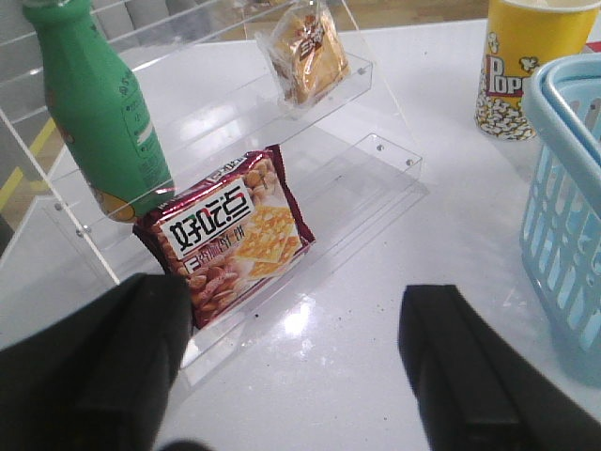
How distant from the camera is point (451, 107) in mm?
658

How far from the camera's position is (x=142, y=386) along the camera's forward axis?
0.08 metres

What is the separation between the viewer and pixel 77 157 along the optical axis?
13.87 inches

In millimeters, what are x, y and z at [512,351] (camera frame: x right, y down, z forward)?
(38, 27, 85)

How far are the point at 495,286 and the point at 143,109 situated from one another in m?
0.35

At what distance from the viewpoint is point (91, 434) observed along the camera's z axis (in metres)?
0.07

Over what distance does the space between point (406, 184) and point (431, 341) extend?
1.570 feet

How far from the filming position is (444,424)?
0.258 feet

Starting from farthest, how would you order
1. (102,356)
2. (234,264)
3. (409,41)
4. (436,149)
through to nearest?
(409,41), (436,149), (234,264), (102,356)

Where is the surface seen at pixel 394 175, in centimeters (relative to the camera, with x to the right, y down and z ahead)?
(11.5, -3.6, 56.7)

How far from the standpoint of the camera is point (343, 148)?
0.61 metres

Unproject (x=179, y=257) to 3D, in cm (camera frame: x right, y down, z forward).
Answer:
(-9.9, 4.3, 37.5)

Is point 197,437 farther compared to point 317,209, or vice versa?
point 317,209

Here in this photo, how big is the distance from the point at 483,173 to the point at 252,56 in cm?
46.6

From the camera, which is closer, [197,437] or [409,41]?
[197,437]

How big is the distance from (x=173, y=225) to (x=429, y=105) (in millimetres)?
446

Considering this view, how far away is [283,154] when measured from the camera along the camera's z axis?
615mm

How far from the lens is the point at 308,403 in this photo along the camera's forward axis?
37.6cm

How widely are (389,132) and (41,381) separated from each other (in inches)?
23.44

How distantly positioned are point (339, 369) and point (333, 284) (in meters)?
0.09

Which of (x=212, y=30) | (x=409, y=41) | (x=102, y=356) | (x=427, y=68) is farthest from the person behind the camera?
(x=409, y=41)

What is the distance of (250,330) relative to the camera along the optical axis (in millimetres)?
427

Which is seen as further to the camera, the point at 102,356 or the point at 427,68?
the point at 427,68
